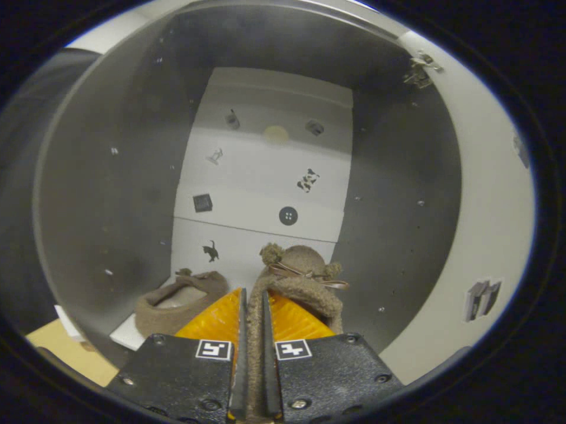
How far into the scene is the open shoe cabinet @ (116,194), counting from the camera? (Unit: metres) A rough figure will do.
0.16

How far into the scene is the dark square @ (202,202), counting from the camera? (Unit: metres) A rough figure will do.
0.34

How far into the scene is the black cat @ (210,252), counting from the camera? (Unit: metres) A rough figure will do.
0.35

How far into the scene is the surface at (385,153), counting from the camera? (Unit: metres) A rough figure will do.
0.26

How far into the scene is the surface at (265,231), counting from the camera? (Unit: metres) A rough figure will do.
0.36

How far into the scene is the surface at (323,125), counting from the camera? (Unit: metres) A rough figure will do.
0.36

